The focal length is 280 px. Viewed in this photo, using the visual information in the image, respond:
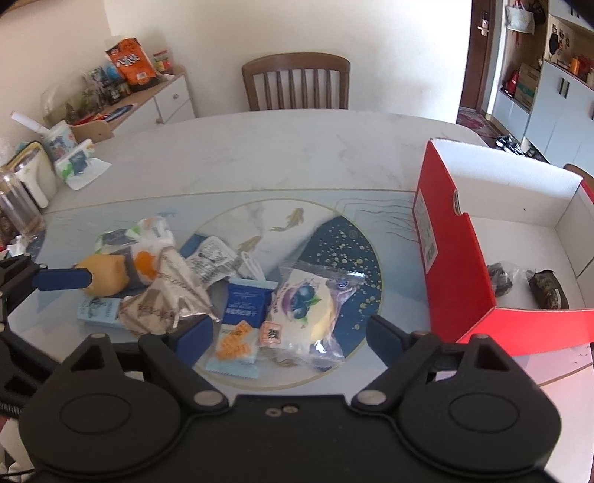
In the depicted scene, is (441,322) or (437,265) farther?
(437,265)

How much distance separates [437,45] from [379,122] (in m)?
0.82

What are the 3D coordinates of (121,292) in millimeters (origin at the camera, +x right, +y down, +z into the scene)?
(-192, 44, 270)

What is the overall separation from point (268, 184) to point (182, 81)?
3.373 ft

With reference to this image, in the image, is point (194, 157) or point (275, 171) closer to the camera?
point (275, 171)

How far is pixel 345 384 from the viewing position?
221mm

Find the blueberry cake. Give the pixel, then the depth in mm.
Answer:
(303,308), 225 mm

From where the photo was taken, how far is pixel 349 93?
107.7 centimetres

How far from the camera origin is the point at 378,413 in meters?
0.05

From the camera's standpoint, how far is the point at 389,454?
0.04m

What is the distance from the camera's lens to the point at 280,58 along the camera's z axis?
0.94 meters

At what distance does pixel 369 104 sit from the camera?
1108 mm

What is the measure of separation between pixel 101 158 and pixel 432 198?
2.415 ft

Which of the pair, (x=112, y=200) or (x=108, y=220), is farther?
(x=112, y=200)

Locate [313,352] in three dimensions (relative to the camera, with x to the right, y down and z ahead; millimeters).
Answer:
(18, 80, 215)

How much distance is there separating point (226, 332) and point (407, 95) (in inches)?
50.12

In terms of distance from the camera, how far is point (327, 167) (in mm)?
419

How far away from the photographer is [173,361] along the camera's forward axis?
69 millimetres

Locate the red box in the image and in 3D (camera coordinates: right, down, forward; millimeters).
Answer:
(457, 268), at (135, 11, 197)
